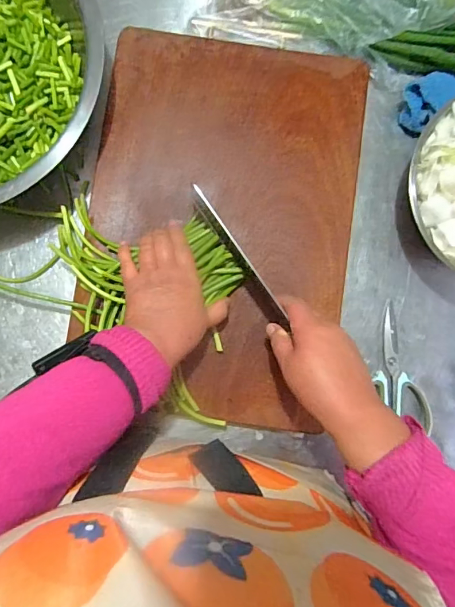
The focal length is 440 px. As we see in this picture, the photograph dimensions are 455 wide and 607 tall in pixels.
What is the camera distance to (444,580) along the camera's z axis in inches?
12.83

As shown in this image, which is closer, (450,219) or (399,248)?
(450,219)

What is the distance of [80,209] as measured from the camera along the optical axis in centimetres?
54.6

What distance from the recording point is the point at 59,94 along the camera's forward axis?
1.724 feet

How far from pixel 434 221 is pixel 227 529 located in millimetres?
423

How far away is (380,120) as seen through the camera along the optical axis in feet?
1.951

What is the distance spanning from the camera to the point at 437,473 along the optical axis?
1.192 feet

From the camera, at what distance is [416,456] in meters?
0.368

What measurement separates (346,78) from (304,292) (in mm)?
278

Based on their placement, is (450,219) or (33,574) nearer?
(33,574)

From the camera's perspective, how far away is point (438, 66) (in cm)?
57.7

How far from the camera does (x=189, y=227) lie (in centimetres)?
53.8

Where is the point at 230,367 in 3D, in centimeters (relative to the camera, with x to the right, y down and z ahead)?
(0.3, 7.7, 54.0)

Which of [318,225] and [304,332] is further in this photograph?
[318,225]

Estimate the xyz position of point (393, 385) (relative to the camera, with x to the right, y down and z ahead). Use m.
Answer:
(0.210, 0.103, 0.578)

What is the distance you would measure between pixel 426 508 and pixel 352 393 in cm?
10.2

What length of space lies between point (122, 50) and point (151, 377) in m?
0.427

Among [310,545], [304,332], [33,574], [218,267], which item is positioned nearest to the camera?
[33,574]

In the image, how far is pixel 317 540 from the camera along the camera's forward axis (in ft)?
0.871

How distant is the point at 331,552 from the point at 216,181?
42.0 centimetres

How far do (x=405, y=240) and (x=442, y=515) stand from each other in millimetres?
354

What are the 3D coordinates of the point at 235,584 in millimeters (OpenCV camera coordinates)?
(3, 138, 221)

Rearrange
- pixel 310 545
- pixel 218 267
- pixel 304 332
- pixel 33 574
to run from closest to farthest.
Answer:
pixel 33 574, pixel 310 545, pixel 304 332, pixel 218 267
